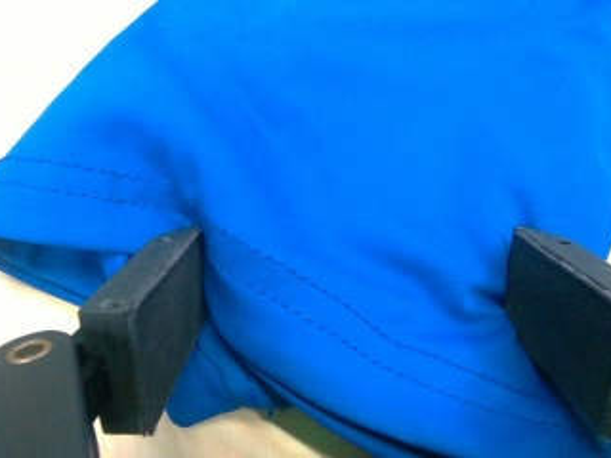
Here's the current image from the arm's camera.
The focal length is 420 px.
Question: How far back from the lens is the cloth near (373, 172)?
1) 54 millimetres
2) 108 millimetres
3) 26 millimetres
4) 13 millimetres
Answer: 2

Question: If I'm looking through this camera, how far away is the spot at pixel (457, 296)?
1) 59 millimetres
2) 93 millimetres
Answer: 2

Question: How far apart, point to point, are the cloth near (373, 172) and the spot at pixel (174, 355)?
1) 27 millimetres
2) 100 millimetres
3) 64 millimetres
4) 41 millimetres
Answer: 3

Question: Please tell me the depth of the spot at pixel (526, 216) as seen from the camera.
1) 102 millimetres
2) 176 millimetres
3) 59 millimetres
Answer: 1

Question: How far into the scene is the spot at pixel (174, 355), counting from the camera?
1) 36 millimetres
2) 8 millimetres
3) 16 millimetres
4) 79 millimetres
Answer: 4

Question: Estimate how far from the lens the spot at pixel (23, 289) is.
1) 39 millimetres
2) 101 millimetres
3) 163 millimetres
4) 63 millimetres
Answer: 2

